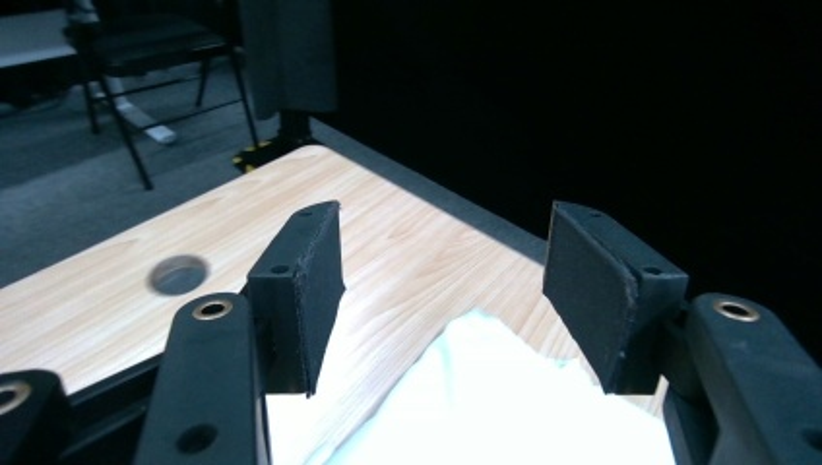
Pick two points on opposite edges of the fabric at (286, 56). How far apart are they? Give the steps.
True span ≈ 26.1 cm
Edges: (246, 60), (331, 53)
Apparent span = √((331 - 246)² + (60 - 53)²) = 85 px
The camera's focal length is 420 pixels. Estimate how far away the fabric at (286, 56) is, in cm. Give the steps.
Depth = focal length · true span / apparent span = 420 · 26.1 / 85 = 129.0 cm
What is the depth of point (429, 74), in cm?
110.8
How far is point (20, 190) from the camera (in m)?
1.37
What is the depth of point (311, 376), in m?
0.08
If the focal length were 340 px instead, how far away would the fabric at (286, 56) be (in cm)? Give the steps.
Depth = focal length · true span / apparent span = 340 · 26.1 / 85 = 104.4 cm
